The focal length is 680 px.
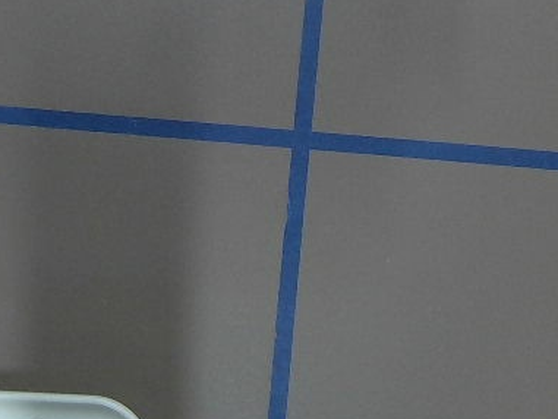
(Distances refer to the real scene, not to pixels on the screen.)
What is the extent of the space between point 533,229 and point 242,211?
0.529 ft

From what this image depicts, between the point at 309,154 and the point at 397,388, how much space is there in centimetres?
13.9

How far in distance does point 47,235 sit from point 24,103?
0.075 m

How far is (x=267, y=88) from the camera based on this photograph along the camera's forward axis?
373 mm

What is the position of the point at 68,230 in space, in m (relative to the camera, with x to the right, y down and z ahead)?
(-0.118, 0.012, 0.374)

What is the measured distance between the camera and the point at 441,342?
15.14 inches

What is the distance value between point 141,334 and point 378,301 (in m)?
0.133

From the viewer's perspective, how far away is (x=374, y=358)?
15.10 inches

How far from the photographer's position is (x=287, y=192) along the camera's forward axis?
37.7 cm

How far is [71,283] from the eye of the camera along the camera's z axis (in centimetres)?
37.5

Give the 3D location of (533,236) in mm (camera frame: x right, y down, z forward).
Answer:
(140, 15, 383)

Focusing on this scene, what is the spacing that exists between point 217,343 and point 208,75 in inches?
5.88

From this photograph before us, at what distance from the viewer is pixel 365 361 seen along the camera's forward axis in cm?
38.4

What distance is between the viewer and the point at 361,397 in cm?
38.5

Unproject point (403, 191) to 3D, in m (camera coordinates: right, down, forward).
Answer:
(0.069, -0.010, 0.379)

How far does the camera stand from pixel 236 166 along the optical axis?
0.375m

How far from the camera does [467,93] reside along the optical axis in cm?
37.7

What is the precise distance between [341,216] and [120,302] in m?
0.132
